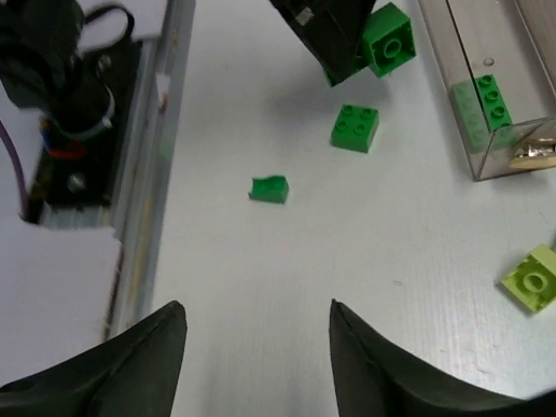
1. If a horizontal line sweeps down the photo from its top edge, which would it touch first, the small green brick at (544, 277) or the small green lego at (355, 128)?
the small green lego
2. Say the small green brick at (544, 277) is blown leftward. Does it drift toward the middle or the edge of the image?
the middle
3. If crop_x is updated from the small green lego at (355, 128)'s center x to the small green brick at (544, 277)'s center x, does the crop move toward the right or left?
right
